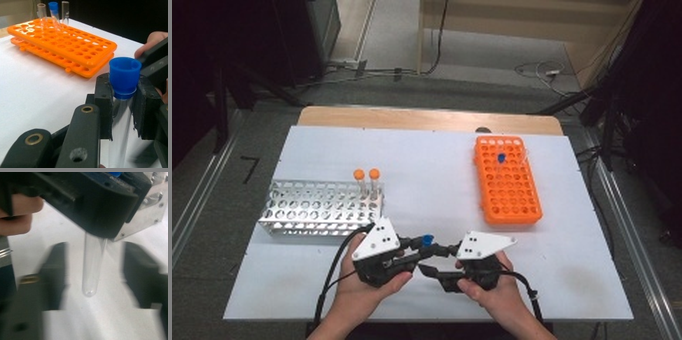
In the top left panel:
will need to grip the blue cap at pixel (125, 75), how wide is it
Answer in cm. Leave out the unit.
1.8
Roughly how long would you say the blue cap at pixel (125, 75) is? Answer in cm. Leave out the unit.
2.8
